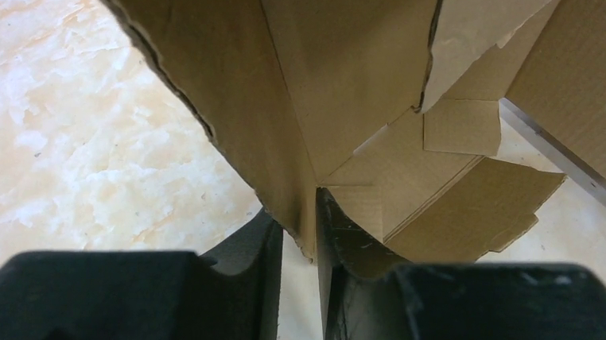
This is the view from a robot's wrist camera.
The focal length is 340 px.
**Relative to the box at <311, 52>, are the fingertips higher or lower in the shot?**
Lower

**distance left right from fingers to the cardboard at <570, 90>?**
5.2 inches right

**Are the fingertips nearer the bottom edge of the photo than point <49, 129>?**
Yes

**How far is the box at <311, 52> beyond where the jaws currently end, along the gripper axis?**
About 0.8 inches

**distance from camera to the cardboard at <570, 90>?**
About 6.6 inches

